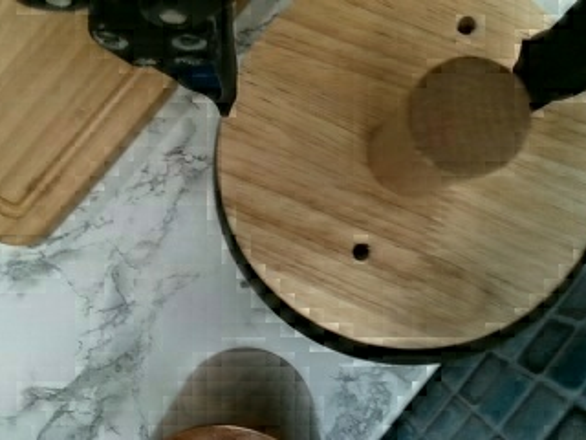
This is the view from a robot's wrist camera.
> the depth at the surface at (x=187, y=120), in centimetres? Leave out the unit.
36.2
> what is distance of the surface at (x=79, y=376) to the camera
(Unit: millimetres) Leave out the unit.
355
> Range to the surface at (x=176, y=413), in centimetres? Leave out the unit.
25.8
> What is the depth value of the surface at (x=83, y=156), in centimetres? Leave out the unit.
34.0
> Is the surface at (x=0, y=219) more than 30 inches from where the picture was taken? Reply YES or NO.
NO
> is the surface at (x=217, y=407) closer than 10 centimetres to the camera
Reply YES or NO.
NO
